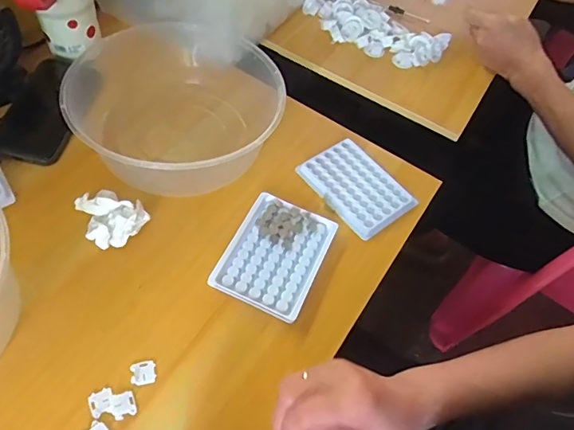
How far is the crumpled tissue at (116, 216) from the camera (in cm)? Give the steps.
Endpoints: (76, 209), (145, 210)
Actual span ≈ 7.3 cm
Span in pixels = √((145 - 76)² + (210 - 209)²) = 69 px
Focal length ≈ 470 px
Distance from the camera = focal length × actual span / span in pixels = 470 × 7.3 / 69 = 49.7 cm
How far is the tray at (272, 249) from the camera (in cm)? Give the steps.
Endpoints: (296, 205), (248, 304)
Actual span ≈ 11.8 cm
Span in pixels = √((296 - 248)² + (304 - 205)²) = 110 px
Distance from the camera = focal length × actual span / span in pixels = 470 × 11.8 / 110 = 50.4 cm
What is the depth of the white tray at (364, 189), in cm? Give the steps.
Endpoints: (320, 152), (391, 223)
Actual span ≈ 12.4 cm
Span in pixels = √((391 - 320)² + (223 - 152)²) = 100 px
Distance from the camera = focal length × actual span / span in pixels = 470 × 12.4 / 100 = 58.3 cm
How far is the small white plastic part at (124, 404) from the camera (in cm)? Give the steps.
Endpoints: (108, 409), (135, 400)
Actual span ≈ 2.5 cm
Span in pixels = √((135 - 108)² + (409 - 400)²) = 28 px
Distance from the camera = focal length × actual span / span in pixels = 470 × 2.5 / 28 = 42.0 cm
